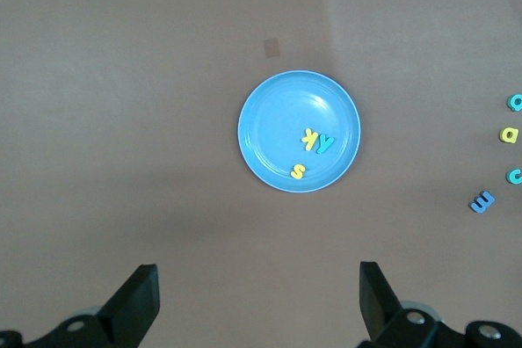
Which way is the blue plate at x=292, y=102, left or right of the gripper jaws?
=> Right.
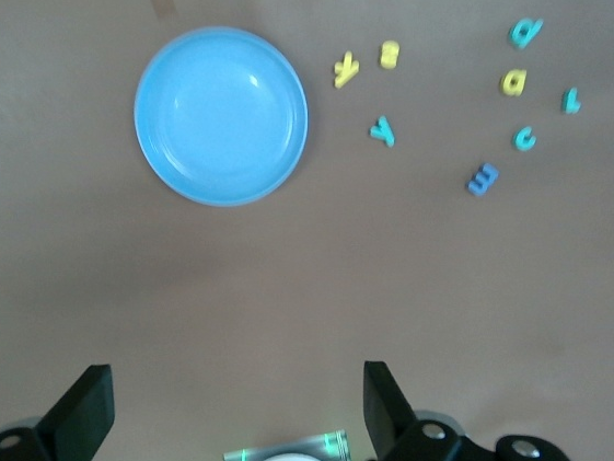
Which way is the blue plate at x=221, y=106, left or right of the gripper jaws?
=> Left.
